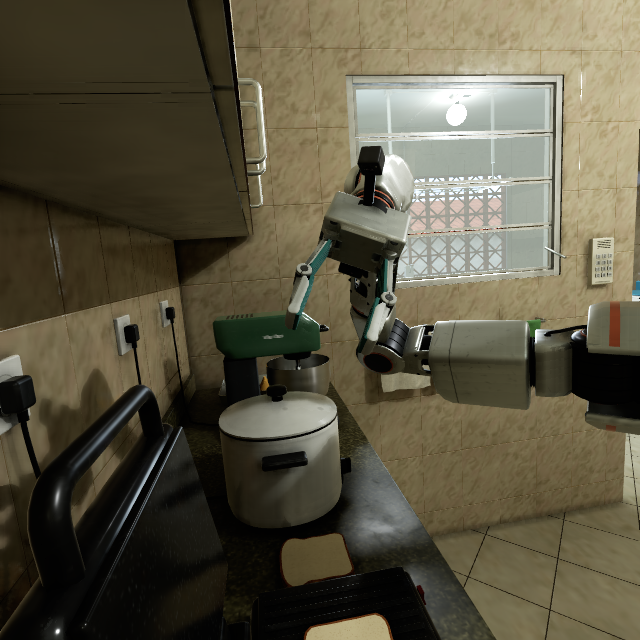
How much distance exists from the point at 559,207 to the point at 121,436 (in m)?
2.00

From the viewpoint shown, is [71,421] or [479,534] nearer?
[71,421]

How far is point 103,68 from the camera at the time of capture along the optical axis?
24.3 centimetres

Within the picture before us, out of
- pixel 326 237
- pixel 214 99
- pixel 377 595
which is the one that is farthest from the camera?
pixel 377 595

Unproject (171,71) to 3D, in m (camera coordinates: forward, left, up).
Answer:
(0.252, 0.096, 0.161)

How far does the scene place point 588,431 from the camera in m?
2.00

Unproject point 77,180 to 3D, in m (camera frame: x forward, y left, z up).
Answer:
(0.510, 0.318, 0.183)

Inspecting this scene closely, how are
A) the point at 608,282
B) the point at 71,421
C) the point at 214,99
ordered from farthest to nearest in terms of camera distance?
1. the point at 608,282
2. the point at 71,421
3. the point at 214,99

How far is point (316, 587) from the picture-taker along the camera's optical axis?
52.8 cm

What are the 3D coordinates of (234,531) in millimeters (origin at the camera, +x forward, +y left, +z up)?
(736, 162, -401)

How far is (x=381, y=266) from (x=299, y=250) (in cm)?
123.7

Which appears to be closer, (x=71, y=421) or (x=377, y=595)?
(x=377, y=595)

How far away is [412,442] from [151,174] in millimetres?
1688

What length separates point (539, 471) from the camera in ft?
6.53

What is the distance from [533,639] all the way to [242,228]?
69.95 inches

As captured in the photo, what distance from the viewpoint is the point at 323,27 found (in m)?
1.55

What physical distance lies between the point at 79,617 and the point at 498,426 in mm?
2011

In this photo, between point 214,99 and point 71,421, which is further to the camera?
point 71,421

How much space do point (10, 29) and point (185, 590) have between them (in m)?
0.43

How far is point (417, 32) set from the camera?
5.271ft

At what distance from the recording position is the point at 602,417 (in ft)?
1.88

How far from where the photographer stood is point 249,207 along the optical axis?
86.4cm

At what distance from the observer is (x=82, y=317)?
2.322 feet
